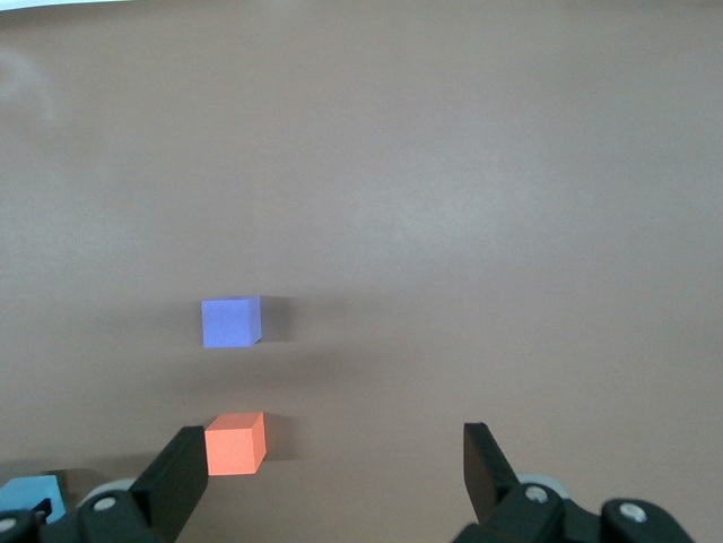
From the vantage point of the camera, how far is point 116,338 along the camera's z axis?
61.8 centimetres

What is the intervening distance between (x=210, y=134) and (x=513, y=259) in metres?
0.452

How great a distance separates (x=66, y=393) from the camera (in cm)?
62.4

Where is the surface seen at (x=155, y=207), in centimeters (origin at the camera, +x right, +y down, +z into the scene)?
(-29.1, -9.2, 60.7)

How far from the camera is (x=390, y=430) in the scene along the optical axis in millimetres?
620

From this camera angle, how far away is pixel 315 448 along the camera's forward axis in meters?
0.623

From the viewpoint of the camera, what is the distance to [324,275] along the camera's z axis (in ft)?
1.996

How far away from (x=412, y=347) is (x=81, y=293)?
1.557 feet

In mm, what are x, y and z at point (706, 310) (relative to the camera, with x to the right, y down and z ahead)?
(475, 52, 601)

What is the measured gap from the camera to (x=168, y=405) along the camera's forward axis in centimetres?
62.3

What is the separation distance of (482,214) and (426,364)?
22.3 centimetres

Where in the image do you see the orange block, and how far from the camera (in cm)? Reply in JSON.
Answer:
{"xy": [235, 442], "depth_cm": 56.3}

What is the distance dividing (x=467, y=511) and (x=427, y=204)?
0.443 m

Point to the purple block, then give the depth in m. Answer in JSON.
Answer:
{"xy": [232, 322], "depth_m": 0.553}

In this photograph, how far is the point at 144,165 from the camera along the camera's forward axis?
0.604 meters

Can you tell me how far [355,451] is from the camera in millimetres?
623

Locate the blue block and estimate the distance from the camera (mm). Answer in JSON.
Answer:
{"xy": [31, 496], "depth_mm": 587}
